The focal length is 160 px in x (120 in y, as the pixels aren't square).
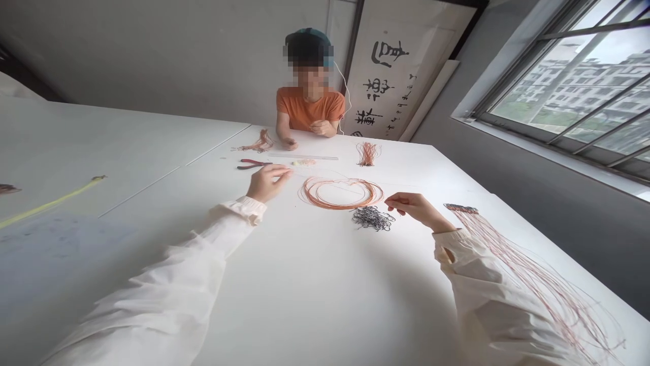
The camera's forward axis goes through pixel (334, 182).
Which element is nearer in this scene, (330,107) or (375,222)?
(375,222)

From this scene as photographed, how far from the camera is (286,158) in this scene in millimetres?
704

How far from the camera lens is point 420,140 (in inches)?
67.02

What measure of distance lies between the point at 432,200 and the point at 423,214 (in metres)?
0.331

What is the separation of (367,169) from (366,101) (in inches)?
51.64

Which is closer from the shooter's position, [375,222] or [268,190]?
[268,190]

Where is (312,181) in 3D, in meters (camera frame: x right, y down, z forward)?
(-0.080, -0.004, 0.577)

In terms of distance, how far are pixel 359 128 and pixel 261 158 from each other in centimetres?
148.0

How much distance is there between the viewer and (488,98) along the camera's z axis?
3.647 feet

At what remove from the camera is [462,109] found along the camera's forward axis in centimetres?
118.7

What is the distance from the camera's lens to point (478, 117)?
123.8cm

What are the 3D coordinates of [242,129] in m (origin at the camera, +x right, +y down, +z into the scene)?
(-0.511, -0.392, 0.887)

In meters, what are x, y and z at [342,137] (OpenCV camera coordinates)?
(0.045, -0.373, 1.004)

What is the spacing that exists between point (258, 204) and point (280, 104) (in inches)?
32.91

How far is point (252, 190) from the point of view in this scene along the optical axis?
341mm

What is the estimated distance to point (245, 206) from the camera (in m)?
0.312

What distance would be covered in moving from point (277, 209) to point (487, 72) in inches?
62.65

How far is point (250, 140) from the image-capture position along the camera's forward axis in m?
0.806

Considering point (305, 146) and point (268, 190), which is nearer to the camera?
point (268, 190)

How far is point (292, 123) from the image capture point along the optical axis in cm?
95.6

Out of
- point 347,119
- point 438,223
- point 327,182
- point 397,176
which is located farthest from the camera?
point 347,119

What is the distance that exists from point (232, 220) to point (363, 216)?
32.7 centimetres

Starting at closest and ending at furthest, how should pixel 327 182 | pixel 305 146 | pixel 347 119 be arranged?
pixel 327 182 < pixel 305 146 < pixel 347 119
